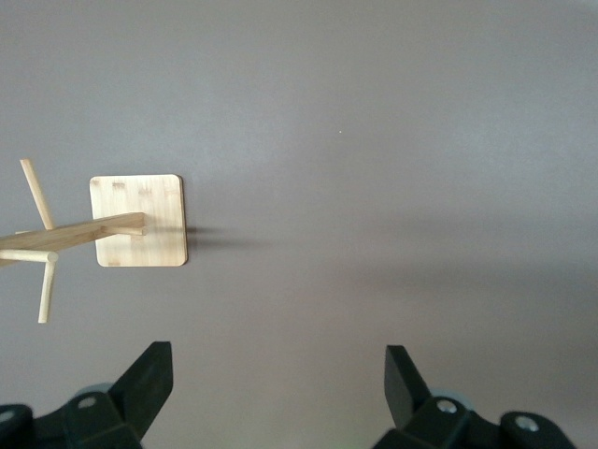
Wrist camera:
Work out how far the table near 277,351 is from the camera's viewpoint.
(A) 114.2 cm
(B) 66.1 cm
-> B
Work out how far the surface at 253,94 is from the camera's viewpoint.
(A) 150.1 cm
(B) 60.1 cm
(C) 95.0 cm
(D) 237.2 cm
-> B
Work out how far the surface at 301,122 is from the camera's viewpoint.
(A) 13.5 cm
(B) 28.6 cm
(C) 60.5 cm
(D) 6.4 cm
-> C
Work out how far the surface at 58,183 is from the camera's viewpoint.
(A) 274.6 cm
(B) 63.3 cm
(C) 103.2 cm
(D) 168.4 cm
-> B
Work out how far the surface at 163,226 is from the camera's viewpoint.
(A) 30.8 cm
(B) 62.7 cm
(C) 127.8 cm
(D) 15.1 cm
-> B
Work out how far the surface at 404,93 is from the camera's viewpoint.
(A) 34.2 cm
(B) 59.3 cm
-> B
